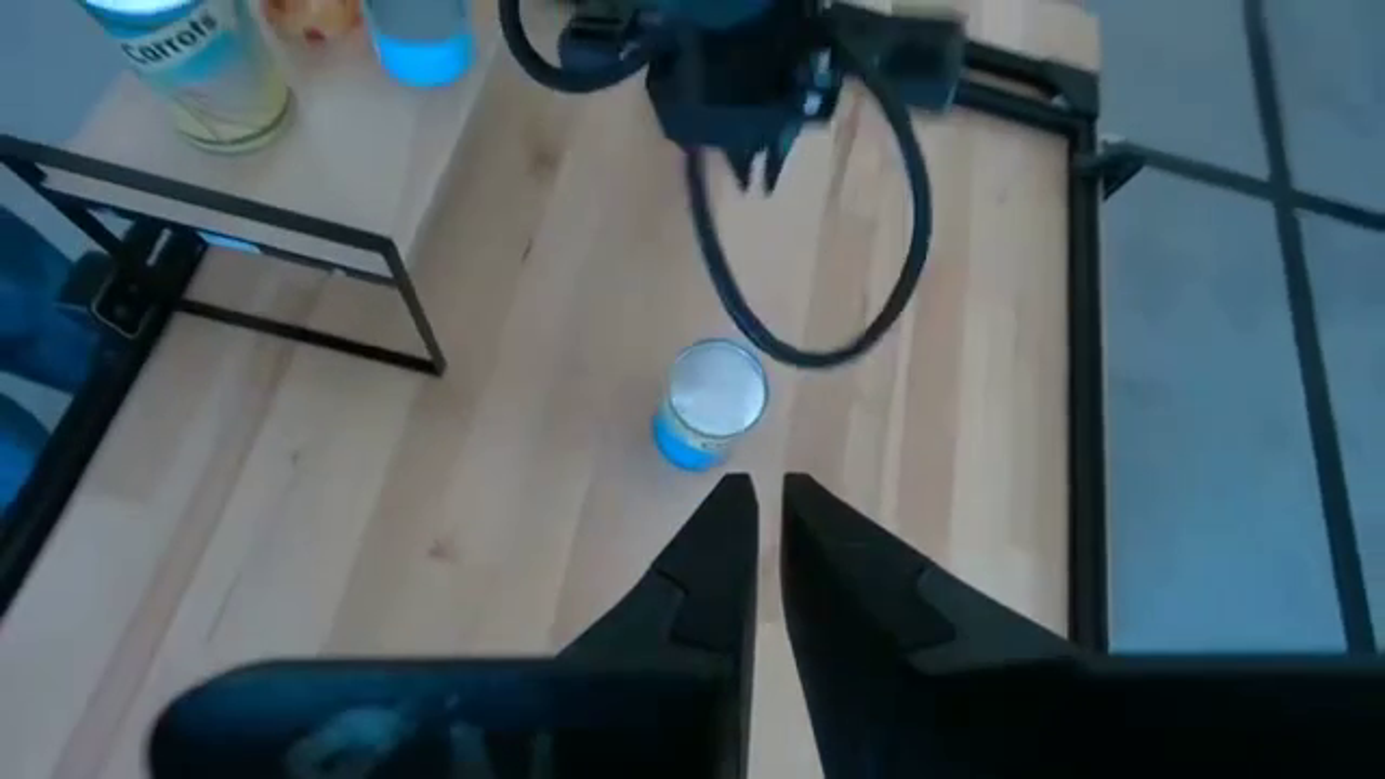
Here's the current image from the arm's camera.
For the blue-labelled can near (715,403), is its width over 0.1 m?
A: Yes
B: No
B

